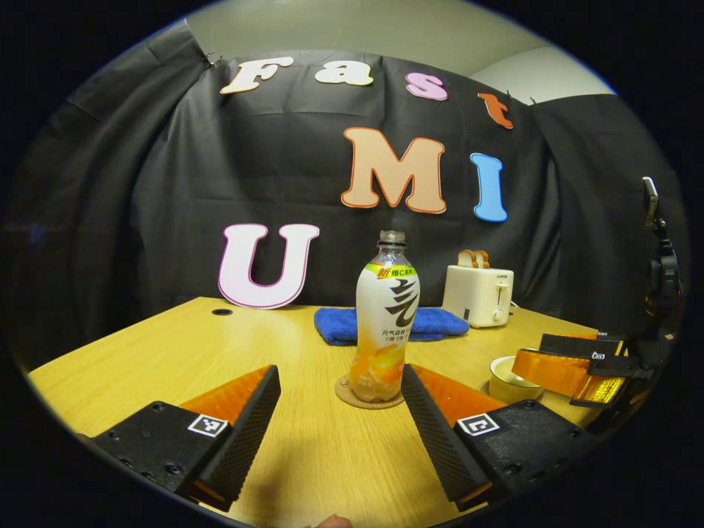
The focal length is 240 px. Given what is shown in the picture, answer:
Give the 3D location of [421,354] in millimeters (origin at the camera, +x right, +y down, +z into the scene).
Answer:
(118, 171, 355)

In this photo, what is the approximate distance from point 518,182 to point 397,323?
38.12 inches

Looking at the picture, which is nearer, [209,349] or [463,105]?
[209,349]

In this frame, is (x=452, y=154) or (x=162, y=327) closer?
(x=162, y=327)

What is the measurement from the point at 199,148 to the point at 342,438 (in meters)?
0.900

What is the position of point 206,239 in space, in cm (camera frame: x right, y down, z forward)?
(-44.3, -8.7, 61.5)

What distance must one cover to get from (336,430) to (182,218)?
747 millimetres

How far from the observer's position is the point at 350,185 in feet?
2.258

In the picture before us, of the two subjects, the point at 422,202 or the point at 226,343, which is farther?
the point at 422,202

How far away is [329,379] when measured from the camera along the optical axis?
26.0cm

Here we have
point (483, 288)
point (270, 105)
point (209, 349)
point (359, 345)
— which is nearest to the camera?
point (359, 345)

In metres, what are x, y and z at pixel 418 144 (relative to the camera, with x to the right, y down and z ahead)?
(0.244, -0.488, 0.725)

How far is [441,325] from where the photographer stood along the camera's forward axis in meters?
0.432

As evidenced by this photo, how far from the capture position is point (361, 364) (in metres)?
0.207

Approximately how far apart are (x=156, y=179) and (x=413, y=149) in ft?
2.976

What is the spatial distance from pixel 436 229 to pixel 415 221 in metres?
0.088

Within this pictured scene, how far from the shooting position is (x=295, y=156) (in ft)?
2.122

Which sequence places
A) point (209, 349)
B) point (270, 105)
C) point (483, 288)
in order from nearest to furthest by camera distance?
point (209, 349) < point (483, 288) < point (270, 105)

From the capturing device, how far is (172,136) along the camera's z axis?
52.7cm

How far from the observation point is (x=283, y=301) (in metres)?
0.591

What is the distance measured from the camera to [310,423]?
16.7cm

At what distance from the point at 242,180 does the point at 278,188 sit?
12.3 cm

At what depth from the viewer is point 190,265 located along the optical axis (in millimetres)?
604
